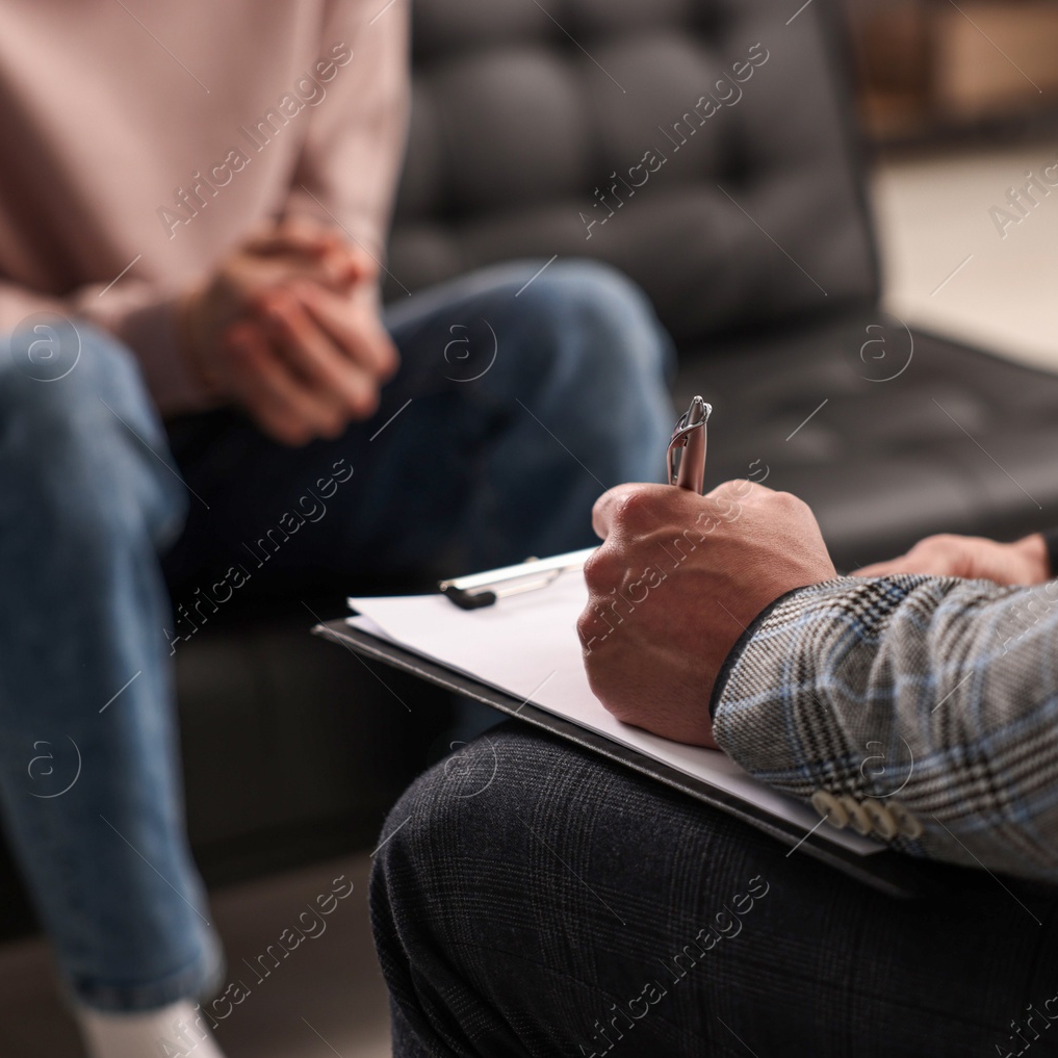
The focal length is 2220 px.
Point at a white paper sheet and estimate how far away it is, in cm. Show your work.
Position in the image: (559, 679)
Endpoints: (350, 599), (878, 849)
Size in pixels = √((878 - 350)² + (849 - 599)²) = 584 px
True size ≈ 24.6 cm
Depth = focal length · true size / size in pixels = 2220 · 24.6 / 584 = 93.5 cm
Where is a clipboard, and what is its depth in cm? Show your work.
Position in the image: (642, 765)
Endpoints: (317, 624), (922, 889)
Size in pixels = √((922 - 317)² + (889 - 624)²) = 660 px
True size ≈ 25.7 cm
Depth = focal length · true size / size in pixels = 2220 · 25.7 / 660 = 86.4 cm
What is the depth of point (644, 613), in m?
0.881
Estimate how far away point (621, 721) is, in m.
0.900
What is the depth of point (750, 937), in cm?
86.6
